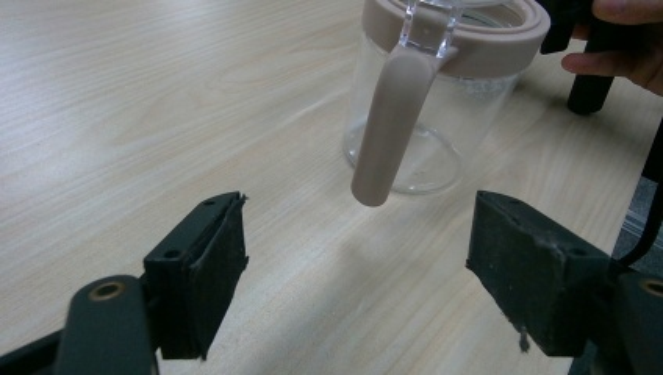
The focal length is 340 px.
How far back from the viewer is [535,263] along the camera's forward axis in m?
0.07

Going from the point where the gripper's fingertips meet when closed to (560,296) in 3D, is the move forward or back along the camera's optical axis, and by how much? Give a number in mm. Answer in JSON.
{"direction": "back", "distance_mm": 47}

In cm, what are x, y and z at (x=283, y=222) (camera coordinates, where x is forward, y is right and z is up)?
(17.2, -2.4, -1.8)

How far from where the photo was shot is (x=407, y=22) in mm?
115

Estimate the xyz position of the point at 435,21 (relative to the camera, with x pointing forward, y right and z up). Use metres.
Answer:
(0.111, 0.034, 0.055)

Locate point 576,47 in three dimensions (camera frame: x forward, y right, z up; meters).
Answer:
(0.341, 0.248, 0.142)

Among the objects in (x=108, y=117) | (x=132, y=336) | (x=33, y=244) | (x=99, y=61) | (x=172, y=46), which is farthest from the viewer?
(x=172, y=46)

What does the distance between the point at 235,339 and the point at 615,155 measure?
276 millimetres

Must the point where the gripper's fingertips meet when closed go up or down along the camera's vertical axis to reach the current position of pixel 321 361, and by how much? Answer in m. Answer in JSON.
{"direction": "down", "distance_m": 0.060}

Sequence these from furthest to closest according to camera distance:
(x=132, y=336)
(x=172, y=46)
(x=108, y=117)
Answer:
(x=172, y=46) → (x=108, y=117) → (x=132, y=336)

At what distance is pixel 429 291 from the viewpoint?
15.6 cm

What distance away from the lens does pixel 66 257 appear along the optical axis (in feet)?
0.48

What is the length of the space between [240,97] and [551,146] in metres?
0.22

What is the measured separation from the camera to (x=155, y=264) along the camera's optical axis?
6.5 centimetres

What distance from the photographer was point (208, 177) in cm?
18.6

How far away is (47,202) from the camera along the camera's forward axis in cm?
16.3

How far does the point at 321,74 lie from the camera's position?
0.880ft

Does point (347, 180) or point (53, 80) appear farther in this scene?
point (53, 80)

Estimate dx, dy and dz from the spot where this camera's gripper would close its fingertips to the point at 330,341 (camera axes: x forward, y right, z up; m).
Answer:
(0.023, -0.010, -0.055)

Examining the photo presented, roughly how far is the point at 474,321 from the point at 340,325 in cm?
6.0

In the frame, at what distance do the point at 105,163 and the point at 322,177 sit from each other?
119 millimetres

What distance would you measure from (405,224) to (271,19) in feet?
0.82

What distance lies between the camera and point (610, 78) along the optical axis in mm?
251

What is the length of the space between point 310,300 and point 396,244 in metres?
0.05

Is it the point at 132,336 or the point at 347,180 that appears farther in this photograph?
the point at 347,180

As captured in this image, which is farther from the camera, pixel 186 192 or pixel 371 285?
pixel 186 192

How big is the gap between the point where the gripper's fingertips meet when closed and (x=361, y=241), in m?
0.06
